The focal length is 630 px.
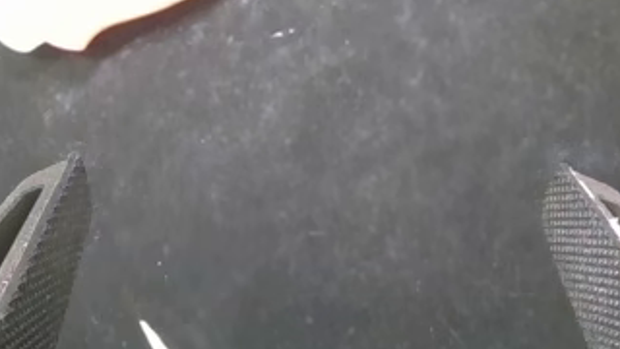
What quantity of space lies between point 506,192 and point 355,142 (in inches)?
2.49

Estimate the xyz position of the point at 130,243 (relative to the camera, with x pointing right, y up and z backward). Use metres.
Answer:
(-0.078, -0.030, -0.268)

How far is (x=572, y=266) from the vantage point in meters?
0.123

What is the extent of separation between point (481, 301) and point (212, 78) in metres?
0.154

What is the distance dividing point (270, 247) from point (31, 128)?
0.139 meters

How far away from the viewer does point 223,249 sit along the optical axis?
10.17 inches

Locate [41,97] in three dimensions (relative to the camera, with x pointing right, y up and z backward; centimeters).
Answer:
(-13.4, 3.8, -30.8)

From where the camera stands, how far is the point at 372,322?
9.26 inches

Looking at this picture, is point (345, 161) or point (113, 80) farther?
point (113, 80)

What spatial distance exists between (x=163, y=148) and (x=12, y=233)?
0.180 meters

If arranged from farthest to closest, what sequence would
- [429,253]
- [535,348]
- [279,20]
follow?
[279,20], [429,253], [535,348]

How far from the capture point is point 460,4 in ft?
0.932

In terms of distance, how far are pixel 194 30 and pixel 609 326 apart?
0.245 metres

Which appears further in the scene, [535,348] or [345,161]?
[345,161]

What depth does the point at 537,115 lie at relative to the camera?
256 millimetres

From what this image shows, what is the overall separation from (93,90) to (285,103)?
0.322 ft

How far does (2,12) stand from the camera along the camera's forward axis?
0.308 metres

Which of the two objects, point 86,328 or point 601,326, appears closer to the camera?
point 601,326

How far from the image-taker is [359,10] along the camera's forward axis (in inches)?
11.55

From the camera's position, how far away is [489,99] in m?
0.262

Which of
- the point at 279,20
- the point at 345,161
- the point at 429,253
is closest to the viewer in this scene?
the point at 429,253

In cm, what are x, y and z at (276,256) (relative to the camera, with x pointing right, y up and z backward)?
(-1.4, -3.3, -25.3)

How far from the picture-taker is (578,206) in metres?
0.121
